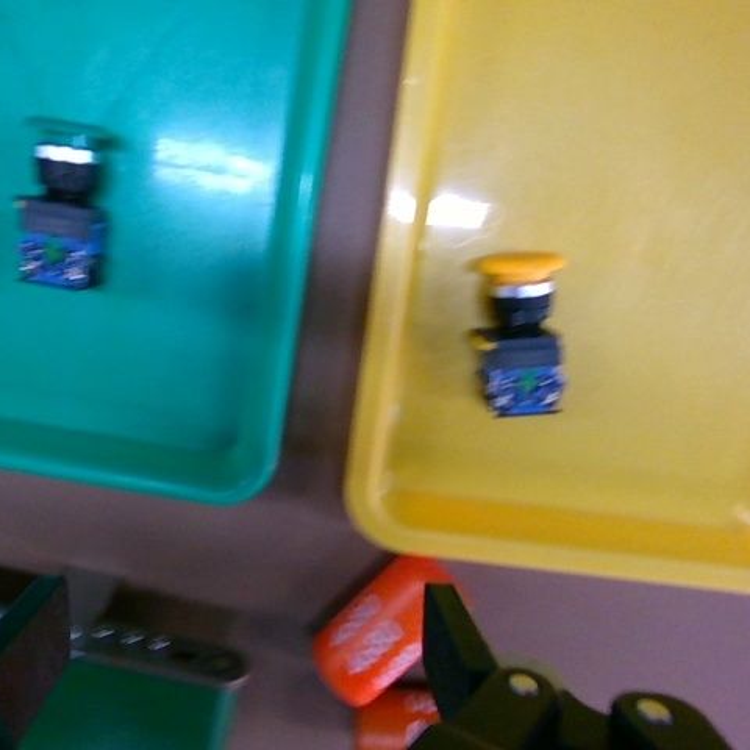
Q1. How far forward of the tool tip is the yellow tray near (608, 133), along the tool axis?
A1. 14.7 cm

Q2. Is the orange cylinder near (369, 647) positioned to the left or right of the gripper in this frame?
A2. right

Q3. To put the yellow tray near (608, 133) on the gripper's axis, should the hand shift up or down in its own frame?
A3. up

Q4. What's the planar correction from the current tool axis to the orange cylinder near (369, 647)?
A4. right by 5.5 cm and down by 10.6 cm

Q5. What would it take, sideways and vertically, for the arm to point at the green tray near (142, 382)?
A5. left by 6.9 cm and up by 3.7 cm

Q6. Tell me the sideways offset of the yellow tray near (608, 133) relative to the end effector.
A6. right by 16.7 cm

